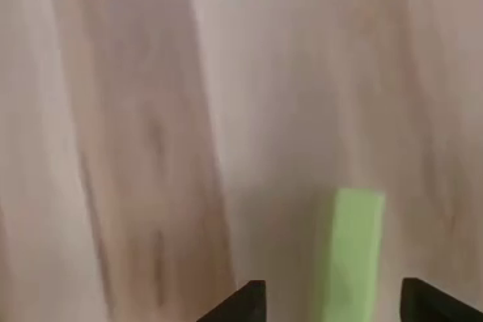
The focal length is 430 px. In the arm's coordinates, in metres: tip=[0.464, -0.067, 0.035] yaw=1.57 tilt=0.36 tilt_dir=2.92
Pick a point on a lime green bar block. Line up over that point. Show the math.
Lime green bar block: pixel (346, 291)
Going straight down, the gripper lands at: (331, 288)
Gap right in the picture ≈ 0.005 m
Gap up in the picture ≈ -0.001 m
Picture right, in the arm's axes = (cos(yaw), sin(yaw)) = (cos(1.57), sin(1.57)) = (0.001, 1.000)
Picture up, in the arm's axes = (-sin(yaw), cos(yaw)) = (-1.000, 0.001)
Move = gap right × picture right + gap up × picture up = 0.005 × (0.001, 1.000) + (-0.001) × (-1.000, 0.001) = (0.001, 0.005) m
Goal = tip + move = (0.464, -0.067) + (0.001, 0.005) = (0.465, -0.062) m
Length of the move = √(0.001² + 0.005²) = 0.005 m
Already lined up (within 0.02 m)? 0.005 < 0.02, so yes
